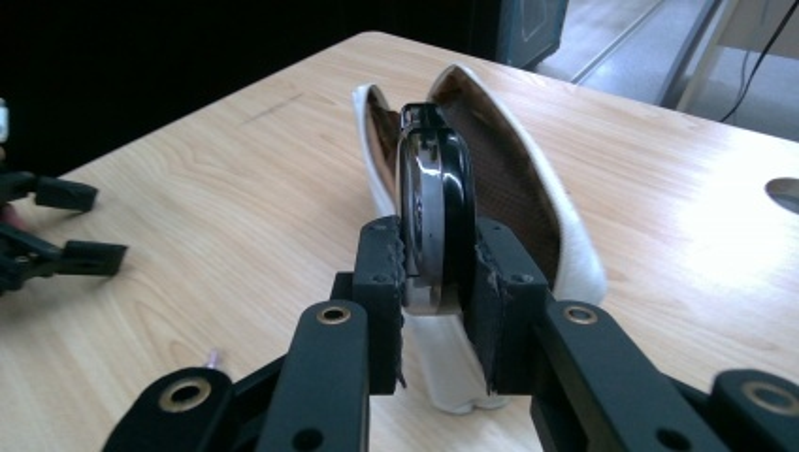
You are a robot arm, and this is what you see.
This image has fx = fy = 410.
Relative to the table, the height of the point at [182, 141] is 0 mm.
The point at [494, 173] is 80 mm above the table.
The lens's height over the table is 232 mm.
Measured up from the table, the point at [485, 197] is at 68 mm.
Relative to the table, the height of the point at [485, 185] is 73 mm.
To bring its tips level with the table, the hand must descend 147 mm.
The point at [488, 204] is 66 mm above the table.
